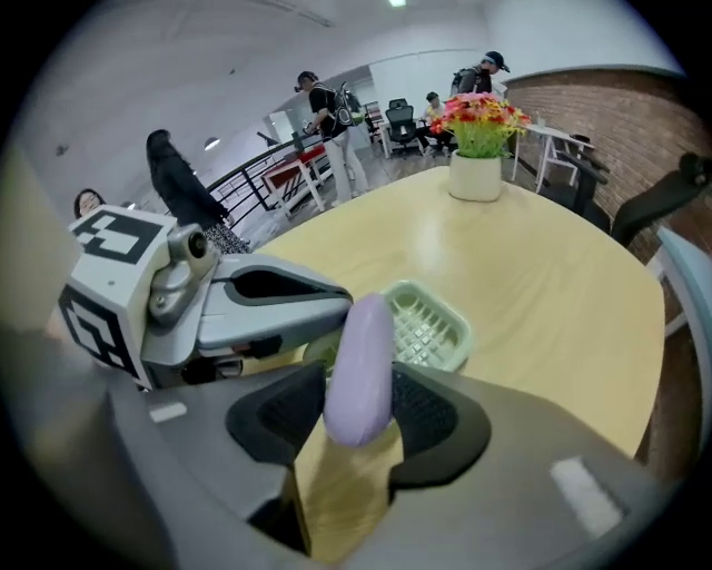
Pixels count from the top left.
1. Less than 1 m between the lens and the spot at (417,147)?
No.
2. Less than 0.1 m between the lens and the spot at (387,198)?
No.
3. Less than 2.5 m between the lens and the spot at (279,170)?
Yes.
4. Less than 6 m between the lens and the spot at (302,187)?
Yes.
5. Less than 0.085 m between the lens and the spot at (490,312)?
No.
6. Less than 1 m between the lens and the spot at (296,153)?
No.
